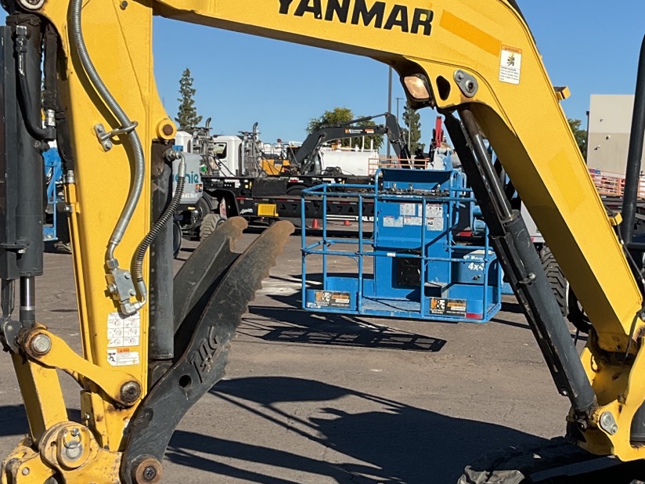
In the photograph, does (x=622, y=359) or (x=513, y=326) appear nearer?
(x=622, y=359)

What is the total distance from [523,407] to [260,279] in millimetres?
6339

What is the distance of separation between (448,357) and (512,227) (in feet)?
26.7

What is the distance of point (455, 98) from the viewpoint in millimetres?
5013

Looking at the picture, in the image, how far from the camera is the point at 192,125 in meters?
36.7

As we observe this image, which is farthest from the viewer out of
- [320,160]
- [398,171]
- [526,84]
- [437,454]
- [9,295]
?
[320,160]

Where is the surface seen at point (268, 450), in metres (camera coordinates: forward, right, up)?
(8.76, -0.41, -1.57)

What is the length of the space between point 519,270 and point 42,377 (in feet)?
7.40

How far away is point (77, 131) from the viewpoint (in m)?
4.13

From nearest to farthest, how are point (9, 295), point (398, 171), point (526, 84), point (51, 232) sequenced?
point (9, 295)
point (526, 84)
point (398, 171)
point (51, 232)

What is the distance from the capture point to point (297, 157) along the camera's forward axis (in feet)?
119

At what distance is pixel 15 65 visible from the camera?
407cm

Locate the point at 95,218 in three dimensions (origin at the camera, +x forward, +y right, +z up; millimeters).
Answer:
(4157, -781, 79)

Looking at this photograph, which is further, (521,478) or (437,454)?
(437,454)

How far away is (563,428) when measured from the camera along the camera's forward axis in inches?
376

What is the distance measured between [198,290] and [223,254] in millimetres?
197

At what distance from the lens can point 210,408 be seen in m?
10.3

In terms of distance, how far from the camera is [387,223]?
590 inches

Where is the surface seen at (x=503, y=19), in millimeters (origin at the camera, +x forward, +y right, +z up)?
(5144, 797, 971)

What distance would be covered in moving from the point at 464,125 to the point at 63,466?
7.45 ft

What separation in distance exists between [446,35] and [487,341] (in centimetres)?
994

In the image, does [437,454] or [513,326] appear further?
[513,326]

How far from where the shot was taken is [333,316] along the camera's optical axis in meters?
16.3
